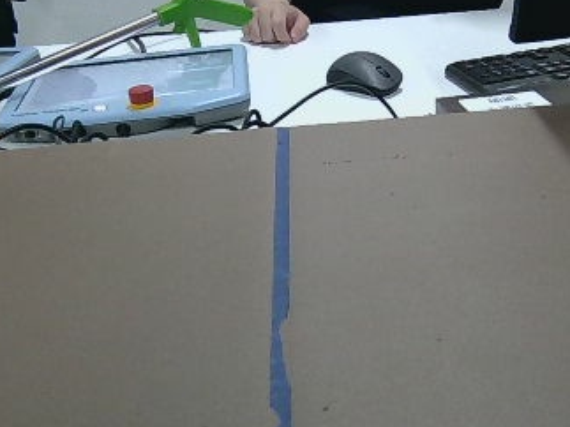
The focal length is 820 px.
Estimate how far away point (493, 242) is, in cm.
49.5
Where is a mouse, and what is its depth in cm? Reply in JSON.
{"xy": [360, 67], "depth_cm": 102.6}
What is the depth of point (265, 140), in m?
0.654
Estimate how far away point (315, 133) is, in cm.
66.2
